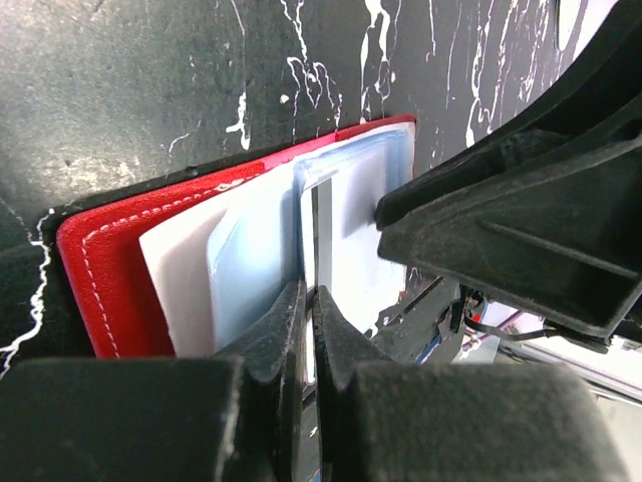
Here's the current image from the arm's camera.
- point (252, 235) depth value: 0.125m
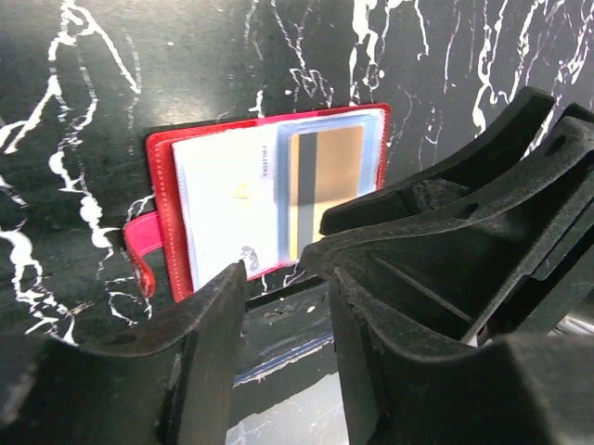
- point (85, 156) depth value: 0.164m
